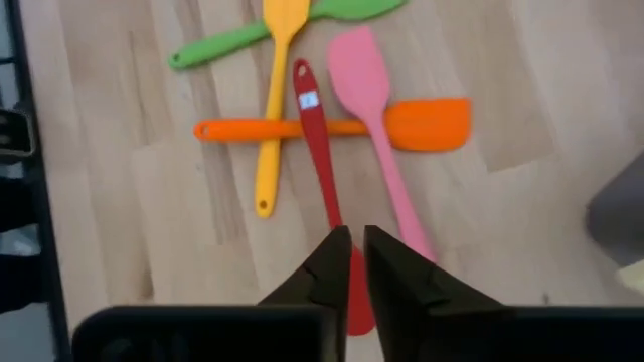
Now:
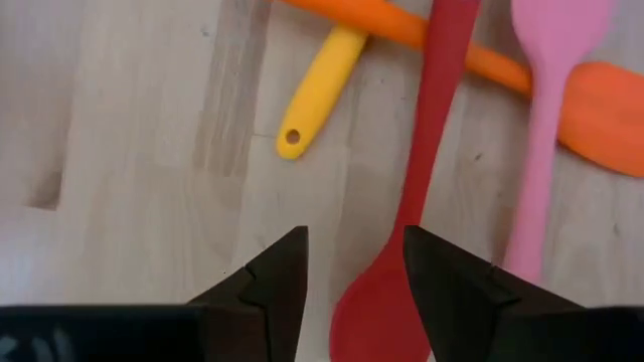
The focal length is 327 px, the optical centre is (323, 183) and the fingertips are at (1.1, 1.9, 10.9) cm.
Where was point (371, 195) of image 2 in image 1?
[319, 219]
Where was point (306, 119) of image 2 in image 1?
[266, 191]
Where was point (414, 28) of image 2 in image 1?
[298, 126]
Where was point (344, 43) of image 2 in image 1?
[270, 146]
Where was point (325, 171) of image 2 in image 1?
[288, 215]
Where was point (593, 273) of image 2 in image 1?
[456, 213]
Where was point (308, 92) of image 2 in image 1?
[261, 178]
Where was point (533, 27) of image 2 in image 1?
[351, 102]
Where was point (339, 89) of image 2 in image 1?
[277, 170]
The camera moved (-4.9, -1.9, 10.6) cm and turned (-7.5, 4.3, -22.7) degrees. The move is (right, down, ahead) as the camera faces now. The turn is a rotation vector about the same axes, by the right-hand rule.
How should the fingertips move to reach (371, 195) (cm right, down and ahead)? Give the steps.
Match in image 1: (319, 219)
Lens distortion: small
With the camera's turn undone = (319, 219) rotated by (7.5, -4.3, 22.7) degrees = (290, 168)
Shift in x = 290 - 371 = -81 px
Pixels from centre = 290 - 323 = -33 px
Depth = (focal length * move right - pixels from centre * move ahead) / shift = (327 * (-4.9) - (-33) * 10.6) / (-81) = (-1602.3 - (-349.8)) / (-81) = -1252.5 / (-81) = 15.5 cm
Right of the camera = (x - centre x) * depth / focal length = (371 - 323) * 15.5 / 327 = 2.3 cm
Down from the camera = (y - centre y) * depth / focal length = (195 - 183) * 15.5 / 327 = 0.6 cm
Offset = (right, down, depth) - fingertips = (2.3, 0.6, 15.5) - (1.1, 1.9, 10.9) = (1.2, -1.3, 4.6) cm
Between the fingers? no
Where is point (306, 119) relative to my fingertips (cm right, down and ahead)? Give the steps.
Match in image 1: (266, 191)
Lens distortion: small
With the camera's turn undone = (266, 191) rotated by (7.5, -4.3, 22.7) degrees = (250, 121)
Shift in x = 250 - 306 = -56 px
Pixels from centre = 250 - 323 = -73 px
Depth = (focal length * move right - pixels from centre * move ahead) / shift = (327 * (-4.9) - (-73) * 10.6) / (-56) = (-1602.3 - (-773.8)) / (-56) = -828.5 / (-56) = 14.8 cm
Right of the camera = (x - centre x) * depth / focal length = (306 - 323) * 14.8 / 327 = -0.8 cm
Down from the camera = (y - centre y) * depth / focal length = (119 - 183) * 14.8 / 327 = -2.9 cm
Offset = (right, down, depth) - fingertips = (-0.8, -2.9, 14.8) - (1.1, 1.9, 10.9) = (-1.9, -4.8, 3.9) cm
Between the fingers? no
